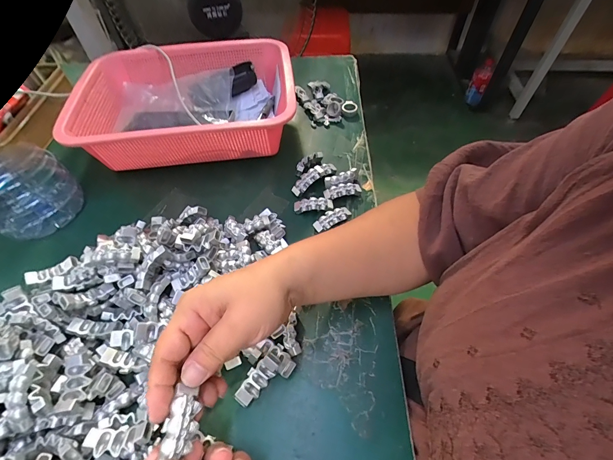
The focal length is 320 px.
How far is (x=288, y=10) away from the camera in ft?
2.202

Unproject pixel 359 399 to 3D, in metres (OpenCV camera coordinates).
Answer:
(0.046, 0.150, 0.280)

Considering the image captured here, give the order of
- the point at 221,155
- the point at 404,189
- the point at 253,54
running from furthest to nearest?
the point at 404,189, the point at 253,54, the point at 221,155

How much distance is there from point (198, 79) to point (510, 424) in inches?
20.36

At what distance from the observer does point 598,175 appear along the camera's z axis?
16.9 cm

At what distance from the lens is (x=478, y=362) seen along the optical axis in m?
0.191

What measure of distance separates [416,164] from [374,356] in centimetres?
136.2

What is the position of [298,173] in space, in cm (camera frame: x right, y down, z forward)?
(-1.0, -7.7, 43.4)

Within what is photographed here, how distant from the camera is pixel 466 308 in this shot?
0.215 meters

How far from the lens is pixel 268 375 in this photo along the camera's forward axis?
0.287m

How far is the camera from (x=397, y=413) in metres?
0.274

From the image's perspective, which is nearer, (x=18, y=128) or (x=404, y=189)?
(x=18, y=128)

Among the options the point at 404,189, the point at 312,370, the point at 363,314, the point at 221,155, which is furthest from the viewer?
the point at 404,189

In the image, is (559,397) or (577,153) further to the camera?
(577,153)

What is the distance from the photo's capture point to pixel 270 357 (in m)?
0.287

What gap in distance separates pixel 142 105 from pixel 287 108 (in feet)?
0.823

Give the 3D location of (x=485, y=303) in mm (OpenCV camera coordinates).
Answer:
(114, 46, 201)

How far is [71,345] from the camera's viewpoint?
11.52 inches

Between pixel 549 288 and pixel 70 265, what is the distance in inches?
16.46

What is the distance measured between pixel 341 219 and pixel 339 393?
0.187m

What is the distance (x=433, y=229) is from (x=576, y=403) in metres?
0.169

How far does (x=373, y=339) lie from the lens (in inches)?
12.23

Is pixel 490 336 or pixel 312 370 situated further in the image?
pixel 312 370
